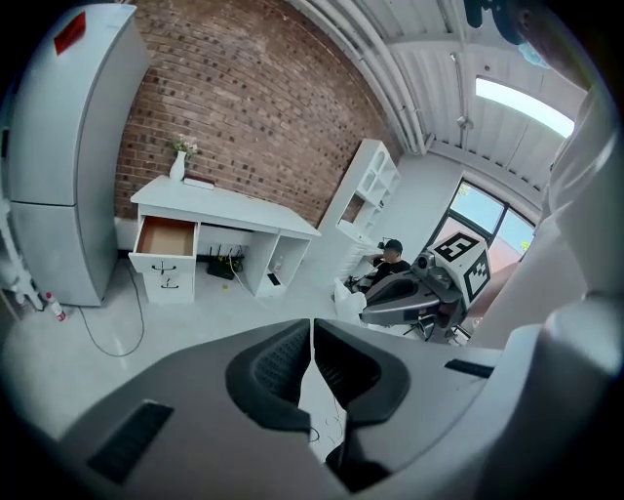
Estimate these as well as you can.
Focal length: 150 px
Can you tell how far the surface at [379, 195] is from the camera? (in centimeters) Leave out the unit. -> 242.7
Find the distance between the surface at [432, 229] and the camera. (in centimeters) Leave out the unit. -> 240.2
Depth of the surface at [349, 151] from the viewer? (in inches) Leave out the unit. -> 74.9
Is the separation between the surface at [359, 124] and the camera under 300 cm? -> Yes
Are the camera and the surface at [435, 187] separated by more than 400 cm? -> No
